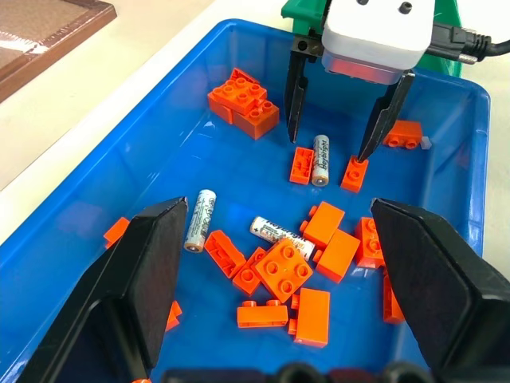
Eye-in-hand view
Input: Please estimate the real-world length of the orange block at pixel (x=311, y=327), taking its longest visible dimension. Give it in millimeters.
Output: 31 millimetres
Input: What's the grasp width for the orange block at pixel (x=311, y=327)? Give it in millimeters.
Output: 19 millimetres
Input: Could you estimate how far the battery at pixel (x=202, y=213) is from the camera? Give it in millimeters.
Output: 227 millimetres
